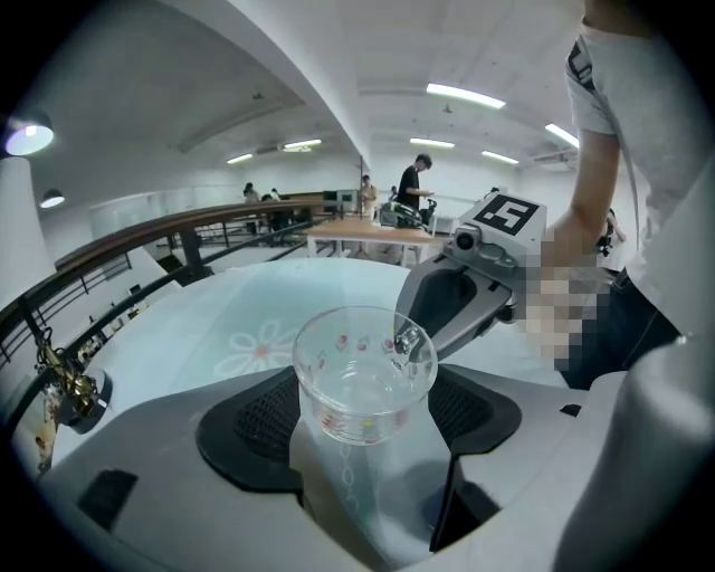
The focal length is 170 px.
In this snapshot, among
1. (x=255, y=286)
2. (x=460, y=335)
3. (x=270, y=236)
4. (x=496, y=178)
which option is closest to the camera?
(x=460, y=335)

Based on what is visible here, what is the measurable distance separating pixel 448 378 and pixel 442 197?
18.926 feet

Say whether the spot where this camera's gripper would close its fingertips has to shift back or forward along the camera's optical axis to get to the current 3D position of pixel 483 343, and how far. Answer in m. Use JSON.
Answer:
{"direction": "forward", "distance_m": 0.159}

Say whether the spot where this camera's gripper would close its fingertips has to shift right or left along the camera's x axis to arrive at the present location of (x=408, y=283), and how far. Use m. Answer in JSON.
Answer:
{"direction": "right", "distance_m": 0.039}

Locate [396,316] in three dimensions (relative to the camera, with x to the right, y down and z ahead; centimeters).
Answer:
(2.4, 2.2, 11.9)

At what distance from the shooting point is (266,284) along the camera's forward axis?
17.51 inches

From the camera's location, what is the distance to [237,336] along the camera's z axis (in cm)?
25.9

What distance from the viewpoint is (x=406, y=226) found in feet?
5.051

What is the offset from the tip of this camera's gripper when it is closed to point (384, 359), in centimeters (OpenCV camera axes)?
(0.8, 0.1, 0.9)

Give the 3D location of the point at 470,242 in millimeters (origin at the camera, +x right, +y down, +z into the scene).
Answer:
(104, -41, 146)

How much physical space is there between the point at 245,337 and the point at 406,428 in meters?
0.286

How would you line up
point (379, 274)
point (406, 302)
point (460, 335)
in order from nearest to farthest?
point (460, 335)
point (406, 302)
point (379, 274)

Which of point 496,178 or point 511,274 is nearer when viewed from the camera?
point 511,274

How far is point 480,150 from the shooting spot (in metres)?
3.616

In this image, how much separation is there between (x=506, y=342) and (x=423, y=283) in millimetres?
270

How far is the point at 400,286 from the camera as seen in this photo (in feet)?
1.526

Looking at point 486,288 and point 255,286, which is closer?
point 486,288

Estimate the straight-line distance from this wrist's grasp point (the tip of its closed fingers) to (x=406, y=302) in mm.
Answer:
66

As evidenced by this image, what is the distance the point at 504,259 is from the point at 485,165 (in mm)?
6313

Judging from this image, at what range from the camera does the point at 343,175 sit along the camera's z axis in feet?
15.460

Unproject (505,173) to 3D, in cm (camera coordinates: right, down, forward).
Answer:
(442.6, -347.8, 375.4)

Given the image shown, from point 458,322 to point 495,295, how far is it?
0.145ft

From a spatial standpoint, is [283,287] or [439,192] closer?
[283,287]

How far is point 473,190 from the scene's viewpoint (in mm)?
4226

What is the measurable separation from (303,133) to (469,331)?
18.920ft

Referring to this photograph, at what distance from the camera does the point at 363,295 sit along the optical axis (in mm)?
413

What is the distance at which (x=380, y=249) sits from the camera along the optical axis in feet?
11.133
